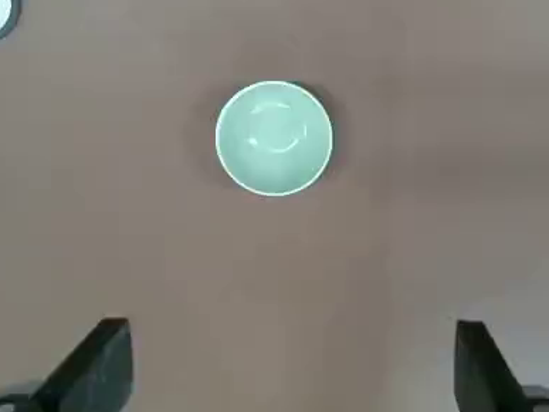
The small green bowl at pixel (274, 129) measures 12.2 centimeters across.
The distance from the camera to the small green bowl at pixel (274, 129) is 59.8 centimeters.
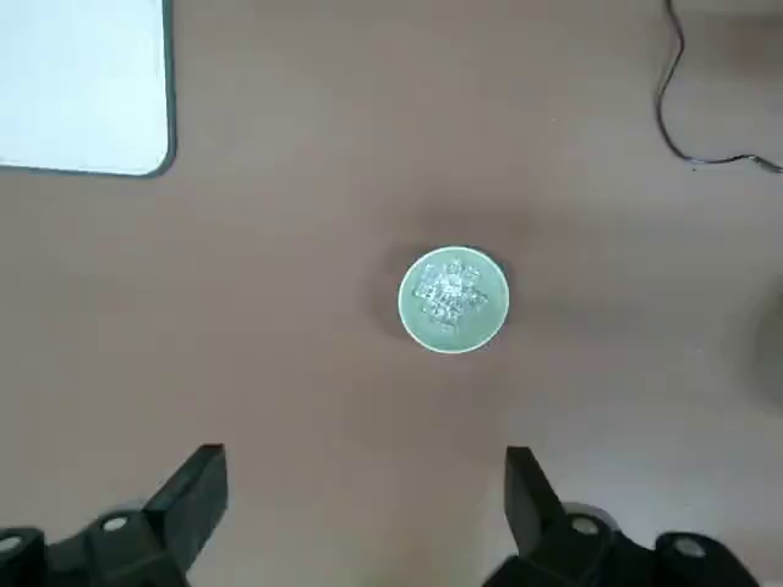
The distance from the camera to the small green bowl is 53.1 centimeters.
